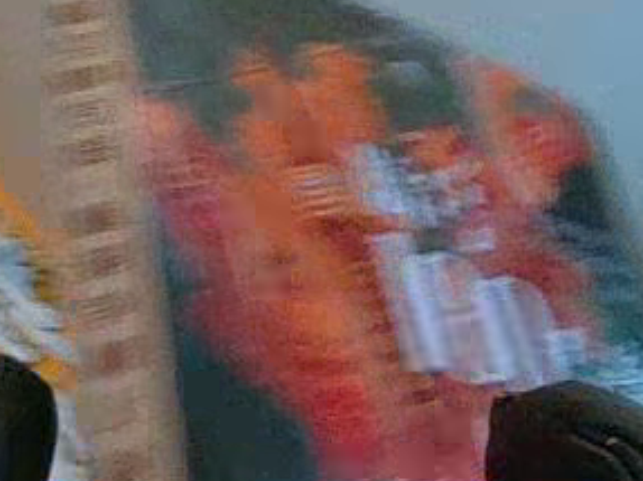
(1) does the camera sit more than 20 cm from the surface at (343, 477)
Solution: no
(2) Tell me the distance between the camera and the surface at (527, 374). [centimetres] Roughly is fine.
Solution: 18 cm
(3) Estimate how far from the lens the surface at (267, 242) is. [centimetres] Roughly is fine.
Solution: 13 cm
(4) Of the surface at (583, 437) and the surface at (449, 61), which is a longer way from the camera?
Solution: the surface at (449, 61)
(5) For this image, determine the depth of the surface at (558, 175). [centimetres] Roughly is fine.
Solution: 19 cm
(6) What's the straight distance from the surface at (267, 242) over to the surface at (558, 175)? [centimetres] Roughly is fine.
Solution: 8 cm
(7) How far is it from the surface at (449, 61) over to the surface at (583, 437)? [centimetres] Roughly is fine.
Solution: 11 cm
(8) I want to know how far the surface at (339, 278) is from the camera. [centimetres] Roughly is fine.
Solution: 13 cm
